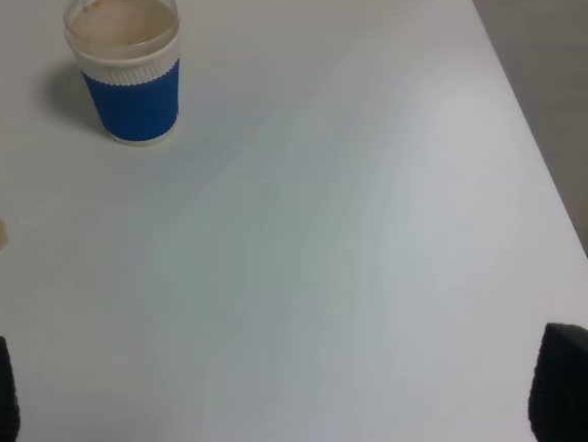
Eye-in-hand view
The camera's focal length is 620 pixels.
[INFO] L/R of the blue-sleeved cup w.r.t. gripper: left
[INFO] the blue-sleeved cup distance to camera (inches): 17.2
